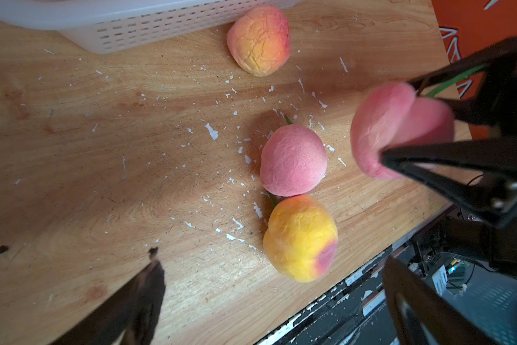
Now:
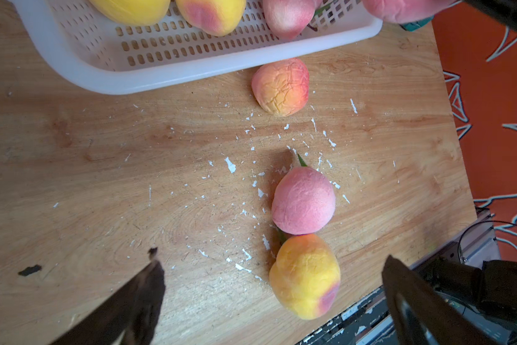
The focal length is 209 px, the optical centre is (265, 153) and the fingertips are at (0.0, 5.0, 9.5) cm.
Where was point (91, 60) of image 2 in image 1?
out of view
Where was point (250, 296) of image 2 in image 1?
[245, 267]
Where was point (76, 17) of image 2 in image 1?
out of view
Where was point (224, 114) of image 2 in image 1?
[200, 77]
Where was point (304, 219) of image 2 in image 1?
[292, 176]
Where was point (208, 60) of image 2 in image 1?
out of view
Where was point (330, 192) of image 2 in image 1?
[319, 146]
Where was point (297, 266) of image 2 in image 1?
[289, 226]
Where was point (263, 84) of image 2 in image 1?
[238, 38]
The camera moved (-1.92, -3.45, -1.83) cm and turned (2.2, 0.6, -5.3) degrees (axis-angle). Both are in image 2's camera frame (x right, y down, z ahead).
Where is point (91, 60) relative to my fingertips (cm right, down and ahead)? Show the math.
Same point in image 1: out of view, so can't triangulate
Estimated depth ≈ 14.4 cm
Right of the camera ≈ -12.1 cm
Down from the camera ≈ -6.0 cm
Offset = (right, down, depth) - fingertips = (-12.1, -6.0, 14.4) - (0.0, 5.0, 9.5) = (-12.1, -11.0, 4.9) cm
If I closed now, would that point be between the fingertips? no
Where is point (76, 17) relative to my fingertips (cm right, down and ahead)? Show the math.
Same point in image 1: out of view, so can't triangulate
Estimated depth ≈ 16.1 cm
Right of the camera ≈ -14.7 cm
Down from the camera ≈ -9.8 cm
Offset = (right, down, depth) - fingertips = (-14.7, -9.8, 16.1) - (0.0, 5.0, 9.5) = (-14.7, -14.8, 6.6) cm
If I closed now, would that point be between the fingertips? no
